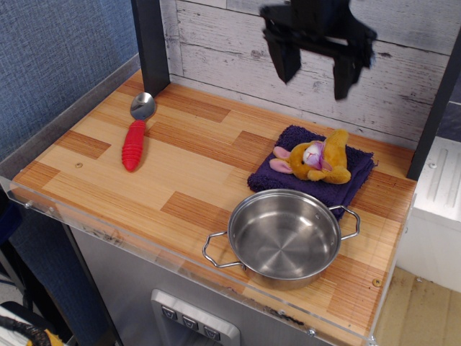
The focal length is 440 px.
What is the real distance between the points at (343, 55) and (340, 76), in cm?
1.9
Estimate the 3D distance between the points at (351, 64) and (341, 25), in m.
0.031
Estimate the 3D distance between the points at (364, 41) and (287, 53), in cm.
8.0
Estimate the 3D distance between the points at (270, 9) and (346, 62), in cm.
8.3
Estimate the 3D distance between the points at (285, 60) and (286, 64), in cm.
0.5
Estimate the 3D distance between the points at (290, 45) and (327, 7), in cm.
5.7
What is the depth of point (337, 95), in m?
0.378
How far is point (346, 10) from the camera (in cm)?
34.7
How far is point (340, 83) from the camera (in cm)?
36.2
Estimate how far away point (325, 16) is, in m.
0.329
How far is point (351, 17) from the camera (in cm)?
34.1
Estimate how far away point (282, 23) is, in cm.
35.6
